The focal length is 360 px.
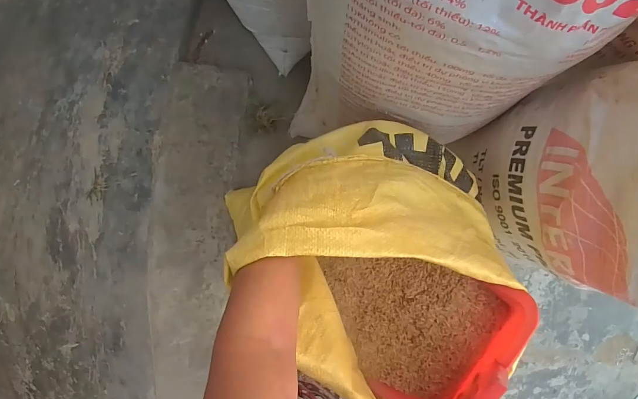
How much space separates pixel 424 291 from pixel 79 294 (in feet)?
3.176

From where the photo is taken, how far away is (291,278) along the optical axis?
324 millimetres

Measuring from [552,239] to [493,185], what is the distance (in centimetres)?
16.7

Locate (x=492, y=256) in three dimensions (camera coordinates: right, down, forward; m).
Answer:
(0.213, 0.065, 0.404)

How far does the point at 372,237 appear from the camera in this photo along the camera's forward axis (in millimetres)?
333

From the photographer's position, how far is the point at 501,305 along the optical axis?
18.17 inches

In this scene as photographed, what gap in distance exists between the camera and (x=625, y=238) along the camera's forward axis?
28.9cm

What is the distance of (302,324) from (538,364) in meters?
1.228

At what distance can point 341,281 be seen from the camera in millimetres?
510

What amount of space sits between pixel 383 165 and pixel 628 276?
0.316 meters

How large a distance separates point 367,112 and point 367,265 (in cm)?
24.9

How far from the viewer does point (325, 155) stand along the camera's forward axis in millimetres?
455

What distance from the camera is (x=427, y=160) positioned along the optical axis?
0.495 m

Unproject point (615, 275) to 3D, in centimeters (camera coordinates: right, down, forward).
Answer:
(33.3, 7.1, 30.1)

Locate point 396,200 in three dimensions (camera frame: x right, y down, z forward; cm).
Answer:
(8.4, 0.1, 39.0)

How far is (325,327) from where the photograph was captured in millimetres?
390

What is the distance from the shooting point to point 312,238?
32.6 centimetres

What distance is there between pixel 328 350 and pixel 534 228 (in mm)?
339
